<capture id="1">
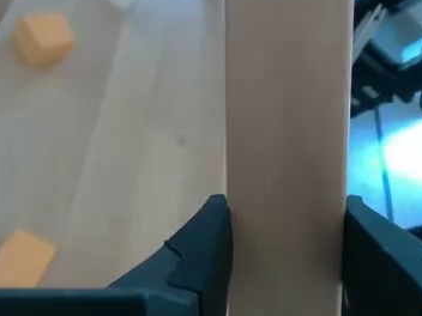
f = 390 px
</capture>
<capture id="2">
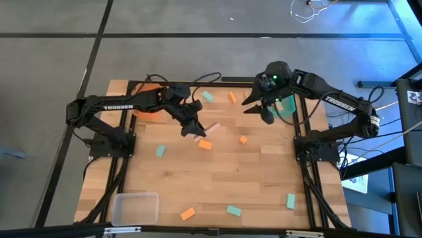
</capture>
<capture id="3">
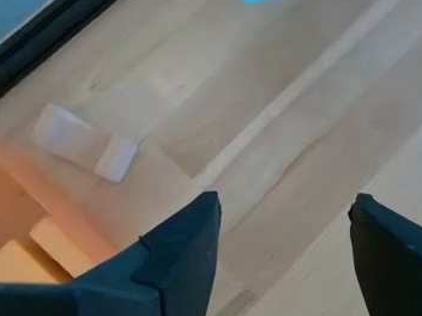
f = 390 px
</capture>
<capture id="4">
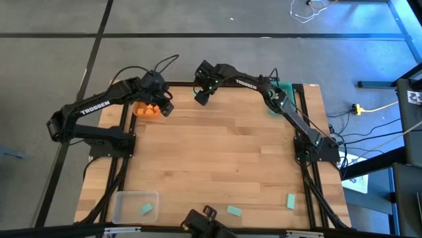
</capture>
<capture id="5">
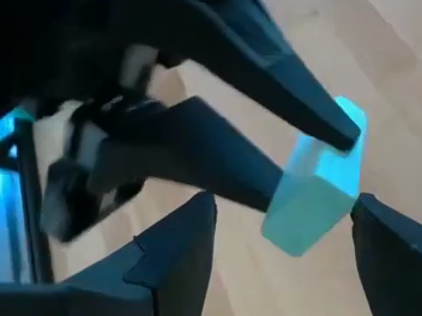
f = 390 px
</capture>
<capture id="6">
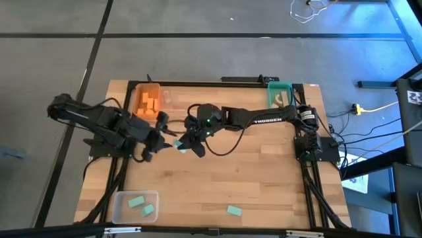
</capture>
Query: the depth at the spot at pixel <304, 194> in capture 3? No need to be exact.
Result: 29cm
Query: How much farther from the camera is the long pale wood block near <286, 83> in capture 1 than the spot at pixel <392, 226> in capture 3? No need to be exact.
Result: 2cm
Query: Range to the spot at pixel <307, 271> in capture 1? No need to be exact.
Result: 10cm
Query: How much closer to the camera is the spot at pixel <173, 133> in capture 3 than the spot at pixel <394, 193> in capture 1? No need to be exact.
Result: 204cm
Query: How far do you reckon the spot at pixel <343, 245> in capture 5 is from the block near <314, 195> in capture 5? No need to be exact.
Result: 26cm
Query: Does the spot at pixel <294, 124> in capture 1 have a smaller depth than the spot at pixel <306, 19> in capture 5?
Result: yes
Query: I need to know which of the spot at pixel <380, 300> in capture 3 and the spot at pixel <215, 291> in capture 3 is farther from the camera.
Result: the spot at pixel <215, 291> in capture 3
